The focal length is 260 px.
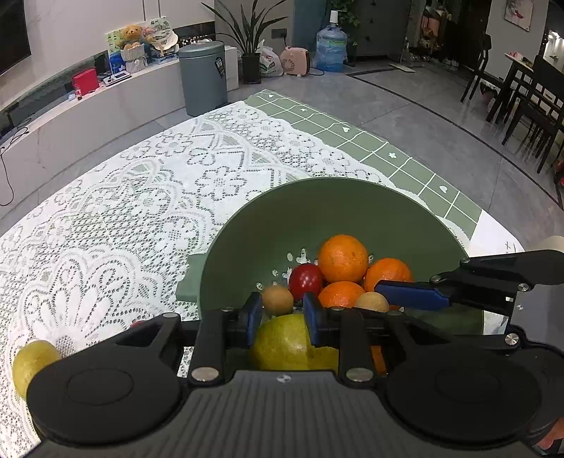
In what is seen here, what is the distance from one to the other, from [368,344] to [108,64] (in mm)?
1765

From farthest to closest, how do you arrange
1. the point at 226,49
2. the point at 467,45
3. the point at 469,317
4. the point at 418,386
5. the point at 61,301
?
1. the point at 467,45
2. the point at 226,49
3. the point at 61,301
4. the point at 469,317
5. the point at 418,386

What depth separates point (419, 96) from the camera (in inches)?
70.09

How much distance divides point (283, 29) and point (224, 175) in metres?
2.150

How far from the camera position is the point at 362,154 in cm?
38.3

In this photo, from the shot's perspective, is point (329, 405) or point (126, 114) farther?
point (126, 114)

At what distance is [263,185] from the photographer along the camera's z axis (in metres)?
0.324

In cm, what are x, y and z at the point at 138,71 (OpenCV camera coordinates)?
(-80.4, -90.6, 107.9)

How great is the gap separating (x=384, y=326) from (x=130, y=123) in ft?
5.005

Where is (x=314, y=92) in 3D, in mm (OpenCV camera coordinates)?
(206, -960, 1574)

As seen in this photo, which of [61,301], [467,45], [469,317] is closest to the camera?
[469,317]

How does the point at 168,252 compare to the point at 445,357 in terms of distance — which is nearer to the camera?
the point at 445,357

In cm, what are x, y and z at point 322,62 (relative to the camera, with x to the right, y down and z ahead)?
(32.9, -146.6, 187.1)

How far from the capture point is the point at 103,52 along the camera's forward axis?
95.5cm

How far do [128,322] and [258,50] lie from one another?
1913 mm

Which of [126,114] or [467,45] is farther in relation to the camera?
[467,45]

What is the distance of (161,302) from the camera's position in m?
0.221

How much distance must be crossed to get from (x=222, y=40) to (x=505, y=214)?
6.558ft

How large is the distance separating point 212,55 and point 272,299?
1307mm

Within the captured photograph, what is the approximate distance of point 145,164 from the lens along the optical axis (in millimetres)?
351

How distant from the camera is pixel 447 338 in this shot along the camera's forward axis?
2.70 inches

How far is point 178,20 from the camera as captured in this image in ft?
3.705

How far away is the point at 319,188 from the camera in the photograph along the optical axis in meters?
0.216
